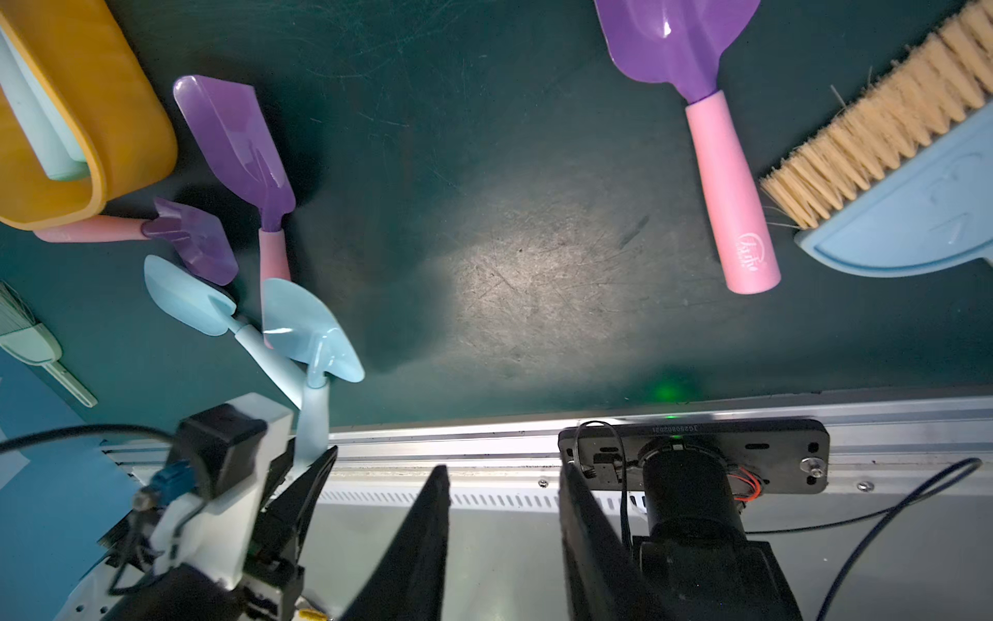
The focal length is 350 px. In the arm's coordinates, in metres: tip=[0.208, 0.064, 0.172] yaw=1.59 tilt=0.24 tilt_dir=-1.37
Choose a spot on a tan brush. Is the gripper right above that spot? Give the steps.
Tan brush: at (815, 195)
Going straight down, the gripper lands at: (557, 248)
Error right in the image ≈ 0.135 m
Error up in the image ≈ 0.043 m
Image right, in the arm's axes = (cos(yaw), sin(yaw)) = (cos(1.59), sin(1.59)) = (-0.019, 1.000)
Image up, in the arm's axes = (-sin(yaw), cos(yaw)) = (-1.000, -0.019)
Move = error right * image right + error up * image up = 0.135 * (-0.019, 1.000) + 0.043 * (-1.000, -0.019) = (-0.046, 0.134) m
Target = tip + move = (0.208, 0.064) + (-0.046, 0.134) = (0.162, 0.198) m
Distance to move = sqrt((-0.046)^2 + 0.134^2) = 0.142 m
Lined up (within 0.02 m)? 0.142 >= 0.02, so no
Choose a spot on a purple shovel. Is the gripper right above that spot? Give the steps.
Purple shovel: at (219, 104)
Going straight down, the gripper lands at: (557, 248)
Error right in the image ≈ -0.228 m
Error up in the image ≈ 0.080 m
Image right, in the arm's axes = (cos(yaw), sin(yaw)) = (cos(1.59), sin(1.59)) = (-0.019, 1.000)
Image up, in the arm's axes = (-sin(yaw), cos(yaw)) = (-1.000, -0.019)
Move = error right * image right + error up * image up = -0.228 * (-0.019, 1.000) + 0.080 * (-1.000, -0.019) = (-0.076, -0.230) m
Target = tip + move = (0.208, 0.064) + (-0.076, -0.230) = (0.132, -0.166) m
Distance to move = sqrt((-0.076)^2 + (-0.230)^2) = 0.242 m
Lined up (within 0.02 m)? 0.242 >= 0.02, so no
